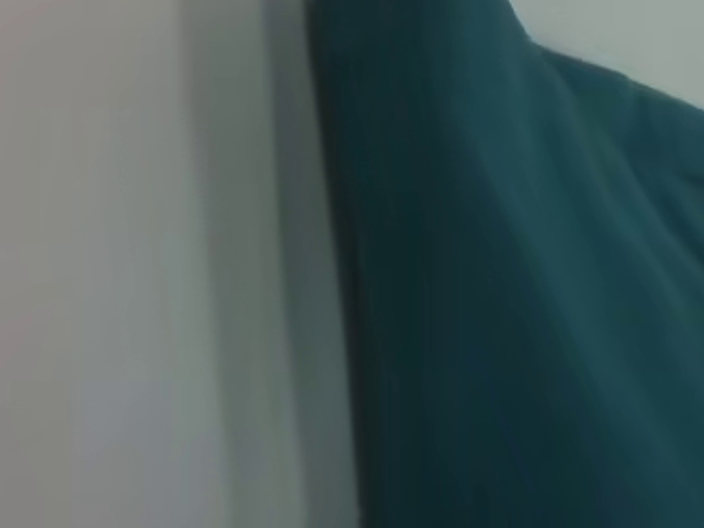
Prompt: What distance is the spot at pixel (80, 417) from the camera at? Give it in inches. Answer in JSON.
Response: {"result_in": 6.8}

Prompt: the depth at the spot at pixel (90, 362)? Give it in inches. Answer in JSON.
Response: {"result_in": 6.9}

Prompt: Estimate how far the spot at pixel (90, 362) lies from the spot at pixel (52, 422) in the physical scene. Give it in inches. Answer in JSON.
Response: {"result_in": 0.4}

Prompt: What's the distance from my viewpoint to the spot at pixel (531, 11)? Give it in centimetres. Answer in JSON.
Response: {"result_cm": 28.6}

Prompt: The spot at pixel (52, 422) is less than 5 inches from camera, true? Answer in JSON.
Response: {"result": false}

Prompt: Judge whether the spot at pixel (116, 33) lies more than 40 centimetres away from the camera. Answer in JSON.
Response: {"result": false}

